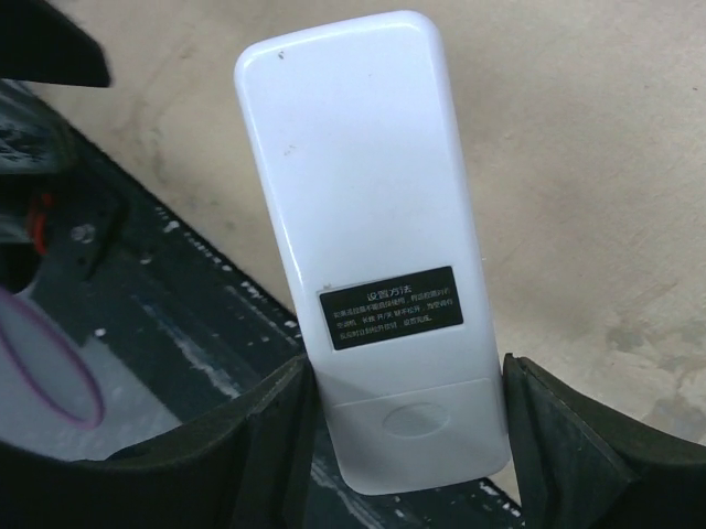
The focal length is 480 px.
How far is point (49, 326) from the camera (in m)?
0.359
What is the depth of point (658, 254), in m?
0.221
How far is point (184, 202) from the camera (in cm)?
31.5
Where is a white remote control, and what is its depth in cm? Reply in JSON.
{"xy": [341, 83], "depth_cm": 11.7}
